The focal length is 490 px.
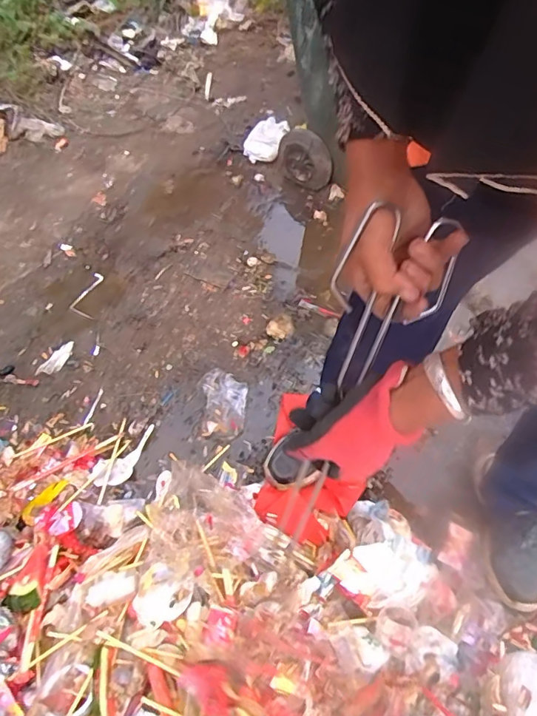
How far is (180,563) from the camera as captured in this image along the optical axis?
2.611 feet

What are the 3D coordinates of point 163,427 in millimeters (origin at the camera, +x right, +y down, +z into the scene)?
(-238, 159, 1115)

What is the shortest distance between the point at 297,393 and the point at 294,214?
69.4 cm

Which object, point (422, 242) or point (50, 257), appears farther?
point (50, 257)

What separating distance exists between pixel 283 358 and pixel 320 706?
71.9cm

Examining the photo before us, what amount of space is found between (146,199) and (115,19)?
4.106 feet

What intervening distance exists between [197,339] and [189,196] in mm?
609

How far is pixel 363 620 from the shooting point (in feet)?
2.595

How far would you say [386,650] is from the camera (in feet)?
2.428

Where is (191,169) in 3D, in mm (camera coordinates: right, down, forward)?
(-274, -667, 1737)

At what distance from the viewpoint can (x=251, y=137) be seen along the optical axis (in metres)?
1.716

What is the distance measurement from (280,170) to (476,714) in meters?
1.488

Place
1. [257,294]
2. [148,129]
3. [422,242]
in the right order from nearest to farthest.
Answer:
[422,242] → [257,294] → [148,129]

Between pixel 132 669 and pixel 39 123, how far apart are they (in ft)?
6.409

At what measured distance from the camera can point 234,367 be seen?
118.9cm

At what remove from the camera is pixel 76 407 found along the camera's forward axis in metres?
1.158

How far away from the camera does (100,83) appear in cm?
211.6

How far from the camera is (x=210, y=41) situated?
7.431ft

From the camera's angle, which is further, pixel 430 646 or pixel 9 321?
pixel 9 321

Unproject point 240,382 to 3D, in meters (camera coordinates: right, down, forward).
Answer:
(-0.065, 0.057, 1.153)

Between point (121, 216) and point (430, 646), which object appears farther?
point (121, 216)

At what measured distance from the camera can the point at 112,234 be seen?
155.4cm

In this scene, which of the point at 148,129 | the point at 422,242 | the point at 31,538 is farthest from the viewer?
the point at 148,129
